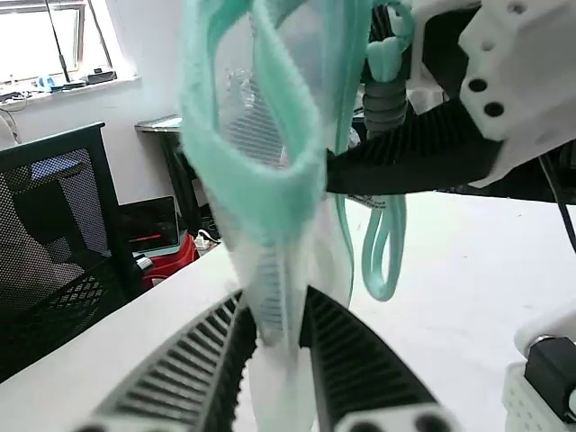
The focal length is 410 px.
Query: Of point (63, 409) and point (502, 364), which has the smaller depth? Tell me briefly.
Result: Measured from the camera, the closer of point (63, 409) and point (502, 364) is point (502, 364).
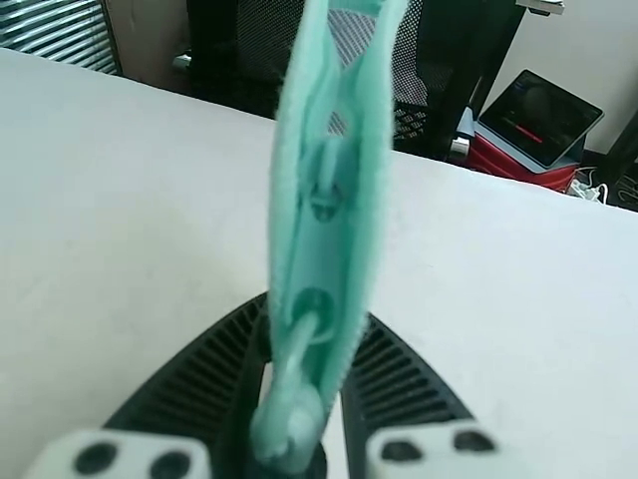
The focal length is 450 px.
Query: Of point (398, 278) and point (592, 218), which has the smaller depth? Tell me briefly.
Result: Measured from the camera, the closer of point (398, 278) and point (592, 218) is point (398, 278).
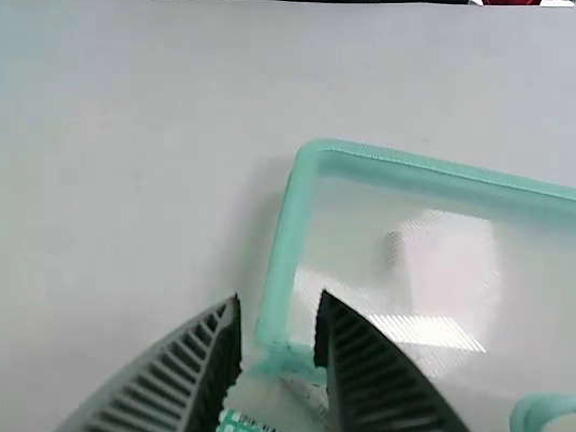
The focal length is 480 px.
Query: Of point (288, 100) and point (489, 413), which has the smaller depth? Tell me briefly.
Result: Measured from the camera, the closer of point (288, 100) and point (489, 413) is point (489, 413).
